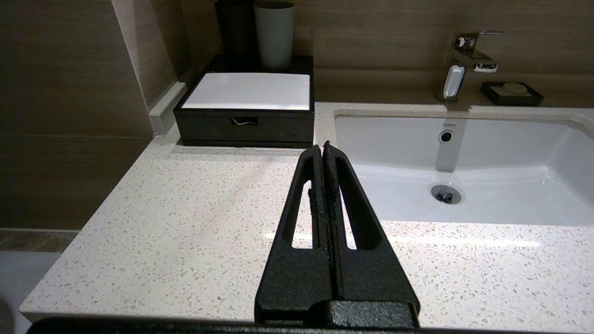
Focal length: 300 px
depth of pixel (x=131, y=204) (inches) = 15.3
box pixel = (x=245, y=125)
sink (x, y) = (x=464, y=176)
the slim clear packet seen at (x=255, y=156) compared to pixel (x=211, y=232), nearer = No slim clear packet in this image.
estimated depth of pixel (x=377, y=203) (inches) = 23.4
